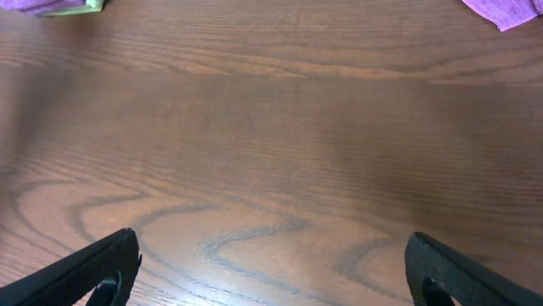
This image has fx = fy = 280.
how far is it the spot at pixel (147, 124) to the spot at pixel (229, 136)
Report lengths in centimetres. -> 12.4cm
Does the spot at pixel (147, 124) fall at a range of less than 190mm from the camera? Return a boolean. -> false
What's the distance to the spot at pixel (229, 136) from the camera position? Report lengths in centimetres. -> 33.9cm
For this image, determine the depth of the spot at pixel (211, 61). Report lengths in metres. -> 0.392m
